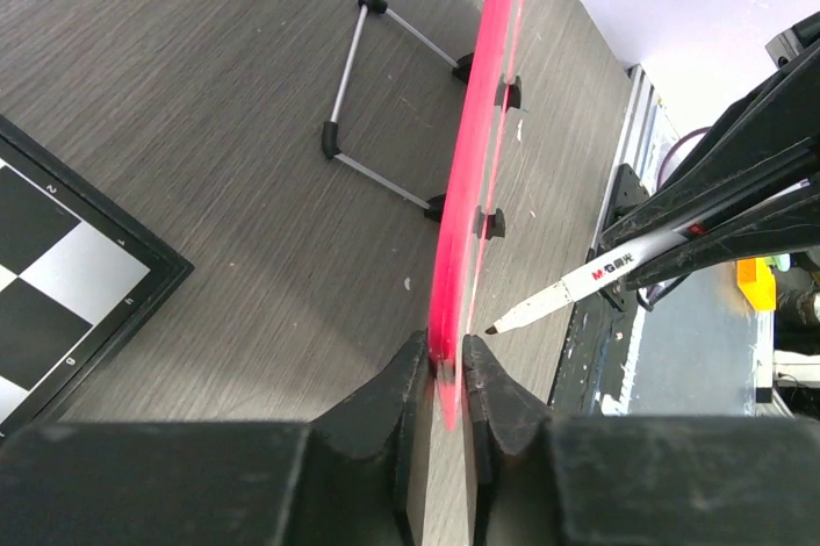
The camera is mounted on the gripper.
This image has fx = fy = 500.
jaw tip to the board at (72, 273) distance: 19.1 cm
